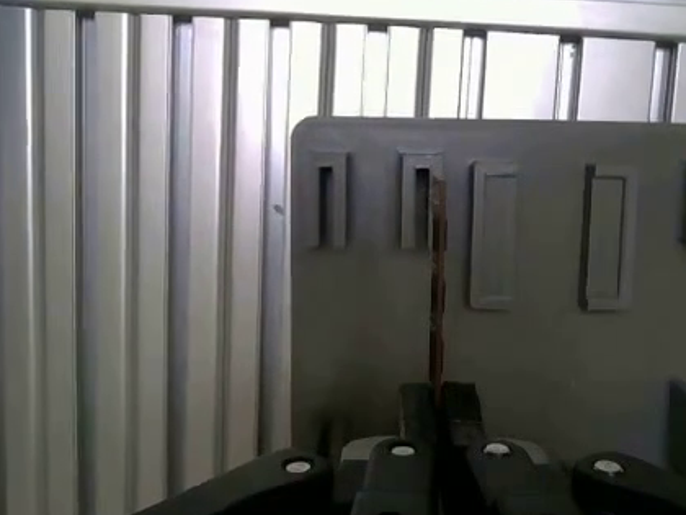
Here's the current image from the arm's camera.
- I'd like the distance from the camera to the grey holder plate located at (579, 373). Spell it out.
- Two hundred sixty-seven millimetres
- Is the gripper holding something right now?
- Yes, there's a thin reddish-brown strip between the jaws.
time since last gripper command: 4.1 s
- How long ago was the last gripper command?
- The last gripper command was 4.1 s ago.
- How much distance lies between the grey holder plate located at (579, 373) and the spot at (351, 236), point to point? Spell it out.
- One hundred eleven millimetres
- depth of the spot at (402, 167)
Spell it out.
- Two hundred forty-five millimetres
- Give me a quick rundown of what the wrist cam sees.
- A black gripper at the bottom is holding a thin reddish-brown piece upright in front of a grey panel with rectangular raised frames, some of them open slots. Behind the panel is a silvery metal-looking surface with long parallel grooves.
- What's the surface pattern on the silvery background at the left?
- It has long parallel ridges and grooves running roughly up and down the image.
